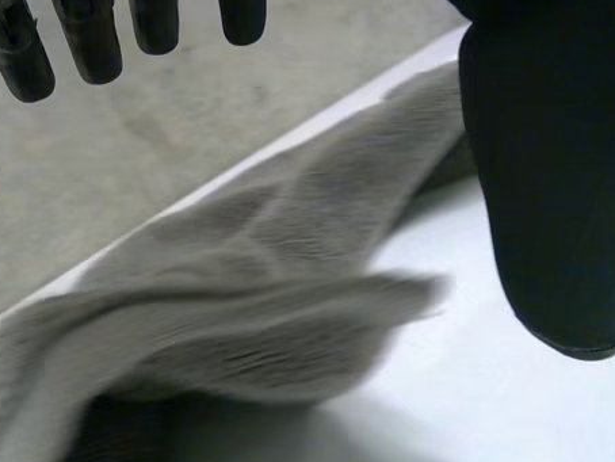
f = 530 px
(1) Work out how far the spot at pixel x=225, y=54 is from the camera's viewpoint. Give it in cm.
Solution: About 74.0 centimeters.
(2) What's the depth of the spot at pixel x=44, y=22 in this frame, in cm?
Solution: About 59.9 centimeters.
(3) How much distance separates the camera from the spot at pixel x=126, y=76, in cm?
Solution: About 65.9 centimeters.
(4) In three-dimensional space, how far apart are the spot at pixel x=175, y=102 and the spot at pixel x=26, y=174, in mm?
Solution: About 212 millimeters.
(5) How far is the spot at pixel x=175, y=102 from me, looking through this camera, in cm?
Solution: About 70.0 centimeters.
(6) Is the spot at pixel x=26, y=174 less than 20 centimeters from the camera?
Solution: No.
